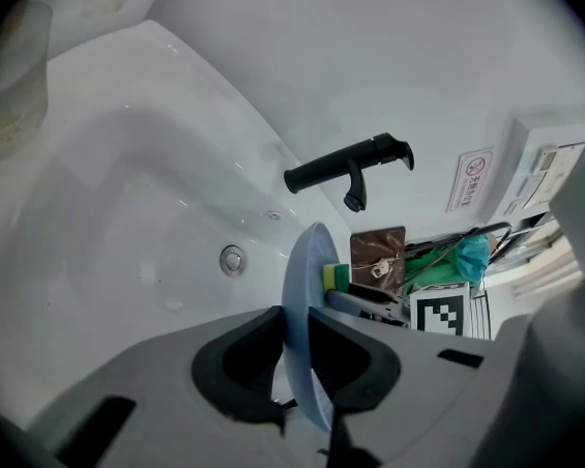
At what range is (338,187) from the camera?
1.311 feet

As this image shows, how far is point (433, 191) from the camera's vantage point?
1.170 ft

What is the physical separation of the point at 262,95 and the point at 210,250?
28.2 centimetres

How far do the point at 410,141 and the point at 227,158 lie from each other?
0.353 meters

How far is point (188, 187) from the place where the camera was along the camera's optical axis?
204mm

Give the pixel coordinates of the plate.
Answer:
[303,272]

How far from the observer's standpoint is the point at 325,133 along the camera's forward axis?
0.270 m

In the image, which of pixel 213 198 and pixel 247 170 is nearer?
pixel 247 170

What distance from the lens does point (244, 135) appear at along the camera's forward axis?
20.0cm

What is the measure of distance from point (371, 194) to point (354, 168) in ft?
0.823

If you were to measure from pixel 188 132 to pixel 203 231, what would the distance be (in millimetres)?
158

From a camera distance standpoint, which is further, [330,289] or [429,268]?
[429,268]

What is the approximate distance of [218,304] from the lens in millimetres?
251

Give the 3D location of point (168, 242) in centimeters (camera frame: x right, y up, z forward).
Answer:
(-18.0, -1.3, 19.3)

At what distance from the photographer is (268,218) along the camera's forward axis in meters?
0.284

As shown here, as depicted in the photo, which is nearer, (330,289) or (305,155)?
(330,289)

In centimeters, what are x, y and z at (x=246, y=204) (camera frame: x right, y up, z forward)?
(-7.5, 4.9, 25.1)

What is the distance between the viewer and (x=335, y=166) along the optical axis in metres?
0.221
